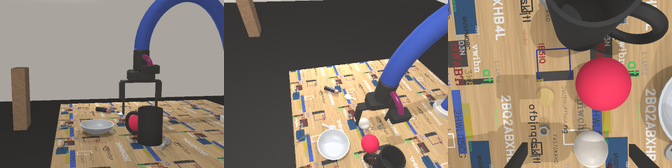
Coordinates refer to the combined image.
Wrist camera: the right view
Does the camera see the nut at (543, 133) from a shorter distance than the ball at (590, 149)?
No
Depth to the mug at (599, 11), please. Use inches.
6.4
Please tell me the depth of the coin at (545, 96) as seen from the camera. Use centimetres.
17.8
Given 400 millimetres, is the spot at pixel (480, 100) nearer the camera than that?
Yes
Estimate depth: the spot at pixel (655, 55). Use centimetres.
16.7
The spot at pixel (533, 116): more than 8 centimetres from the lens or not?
Yes
